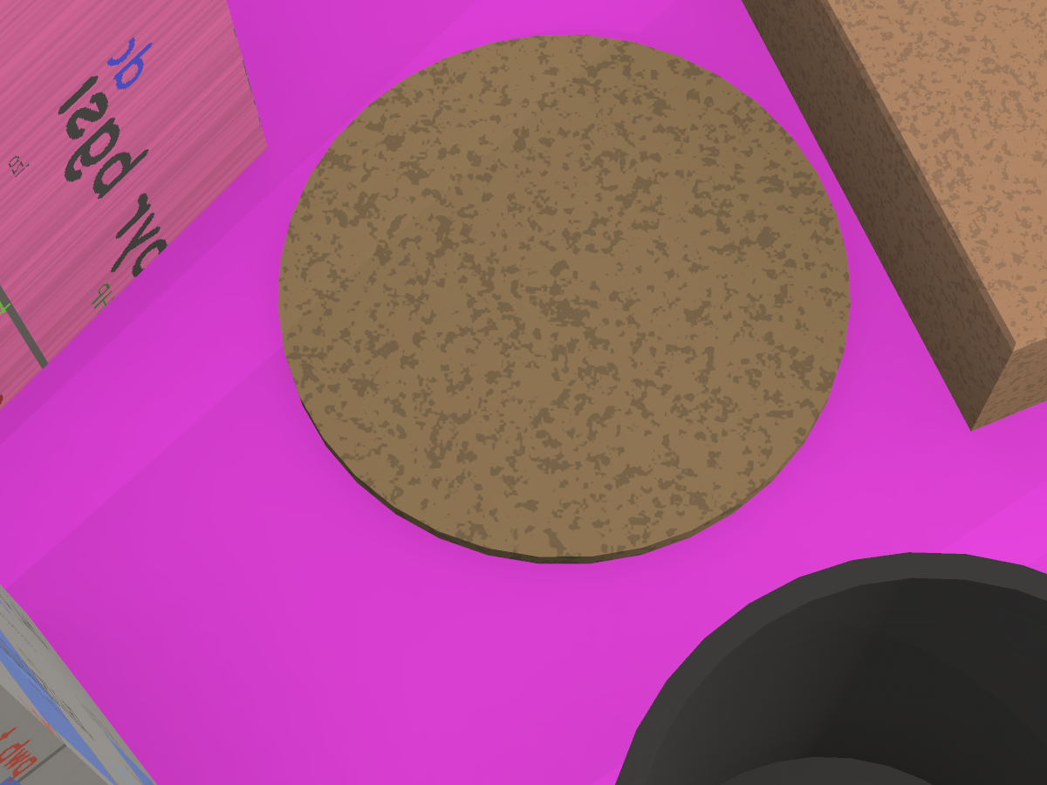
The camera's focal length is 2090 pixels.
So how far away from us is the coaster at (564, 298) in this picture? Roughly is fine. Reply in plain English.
Looking through the camera, the coaster at (564, 298) is about 35 cm away.
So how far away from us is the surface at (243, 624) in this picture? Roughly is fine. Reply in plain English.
Looking through the camera, the surface at (243, 624) is about 34 cm away.
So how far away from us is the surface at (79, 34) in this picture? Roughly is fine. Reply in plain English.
Looking through the camera, the surface at (79, 34) is about 30 cm away.
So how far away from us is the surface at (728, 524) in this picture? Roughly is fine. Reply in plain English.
Looking through the camera, the surface at (728, 524) is about 34 cm away.
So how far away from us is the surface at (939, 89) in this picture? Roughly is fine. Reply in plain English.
Looking through the camera, the surface at (939, 89) is about 33 cm away.
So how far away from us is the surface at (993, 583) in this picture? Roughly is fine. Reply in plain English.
Looking through the camera, the surface at (993, 583) is about 23 cm away.
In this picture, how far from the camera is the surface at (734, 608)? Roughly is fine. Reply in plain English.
In this image, the depth of the surface at (734, 608) is roughly 34 cm.
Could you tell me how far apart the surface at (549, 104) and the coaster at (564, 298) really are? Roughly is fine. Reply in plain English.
As the crow flies, the surface at (549, 104) to the coaster at (564, 298) is 4 cm.
